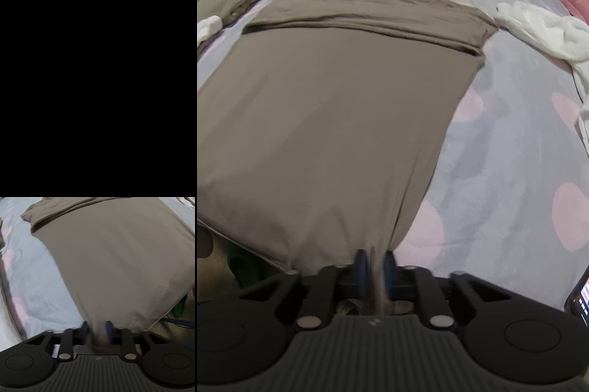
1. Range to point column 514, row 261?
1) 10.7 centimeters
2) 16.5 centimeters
2)
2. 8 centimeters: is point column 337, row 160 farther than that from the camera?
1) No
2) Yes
2)
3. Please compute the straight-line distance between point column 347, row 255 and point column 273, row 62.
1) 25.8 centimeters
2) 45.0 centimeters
1)
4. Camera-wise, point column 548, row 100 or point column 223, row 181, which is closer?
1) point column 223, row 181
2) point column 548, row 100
1)
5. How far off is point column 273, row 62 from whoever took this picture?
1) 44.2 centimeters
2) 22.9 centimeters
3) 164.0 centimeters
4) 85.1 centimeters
2)
